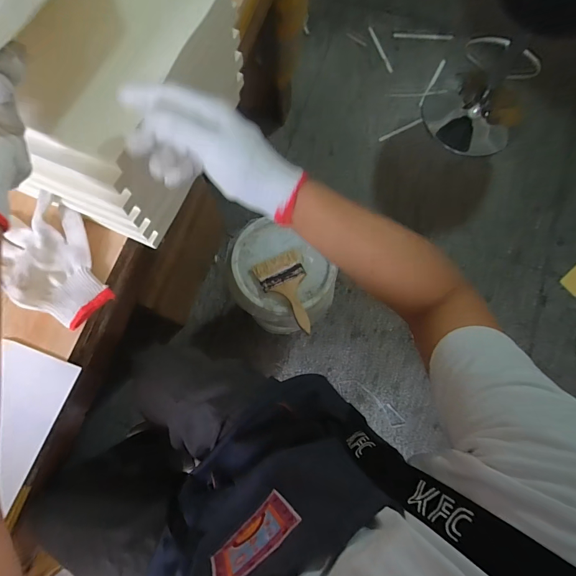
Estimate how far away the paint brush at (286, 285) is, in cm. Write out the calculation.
Edges: (276, 255), (309, 334)
Physical size across the view ≈ 19.4 cm
Size in the image = √((309 - 276)² + (334 - 255)²) = 86 px
Focal length ≈ 360 px
Depth = focal length × physical size / size in the image = 360 × 19.4 / 86 = 81.2 cm
